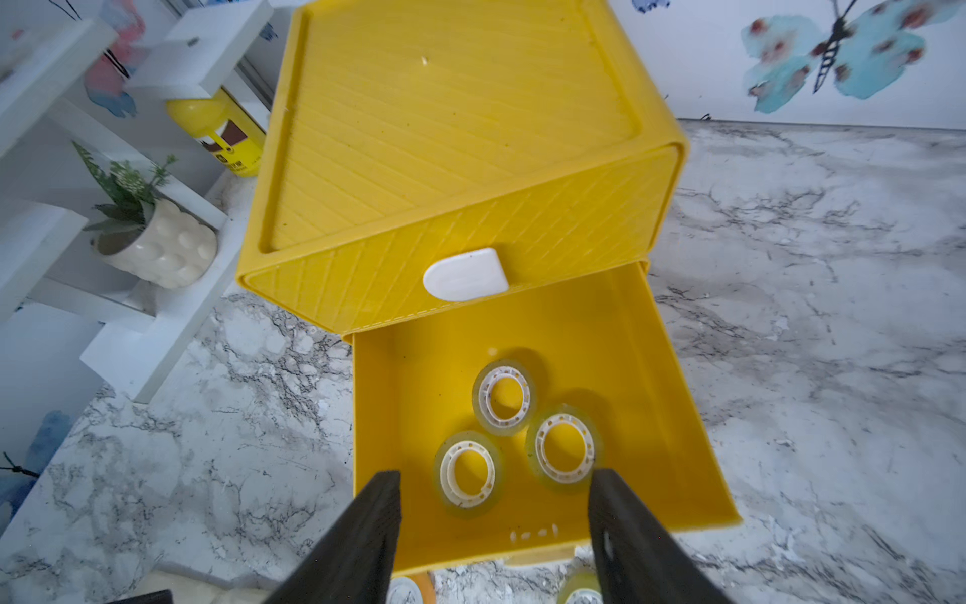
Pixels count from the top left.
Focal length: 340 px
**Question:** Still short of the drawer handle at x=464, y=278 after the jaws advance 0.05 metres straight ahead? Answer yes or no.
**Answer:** yes

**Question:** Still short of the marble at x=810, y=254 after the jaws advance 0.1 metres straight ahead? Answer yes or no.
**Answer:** yes

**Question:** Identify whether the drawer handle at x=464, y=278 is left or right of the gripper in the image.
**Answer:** From what I can see, left.

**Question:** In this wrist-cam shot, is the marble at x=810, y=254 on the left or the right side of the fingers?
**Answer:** For the marble at x=810, y=254, it's right.

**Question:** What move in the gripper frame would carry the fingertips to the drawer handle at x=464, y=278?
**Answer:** Shift 0.011 metres left, 0.028 metres up and 0.078 metres forward.

